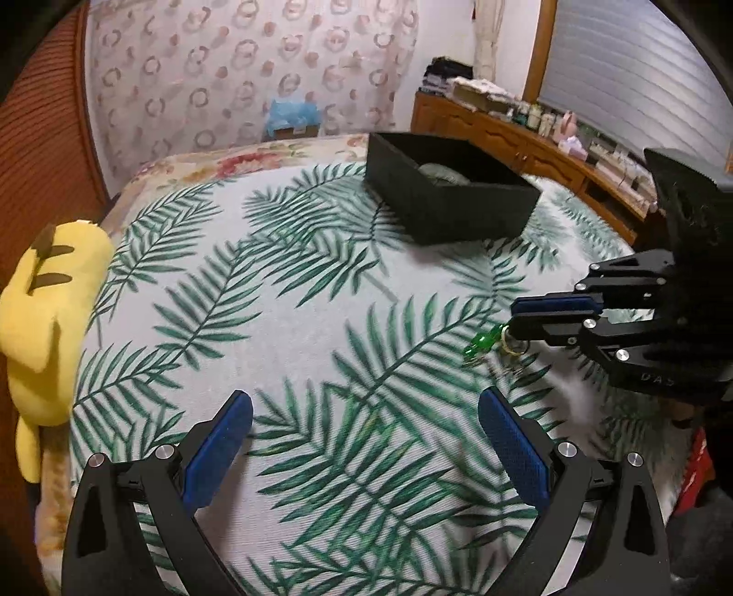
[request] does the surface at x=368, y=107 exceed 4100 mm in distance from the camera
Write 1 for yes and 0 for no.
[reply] 0
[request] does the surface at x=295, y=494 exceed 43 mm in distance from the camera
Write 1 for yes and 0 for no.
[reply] 1
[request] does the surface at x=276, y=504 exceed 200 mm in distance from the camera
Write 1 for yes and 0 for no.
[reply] 0
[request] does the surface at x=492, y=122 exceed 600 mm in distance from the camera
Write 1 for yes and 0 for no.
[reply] 1
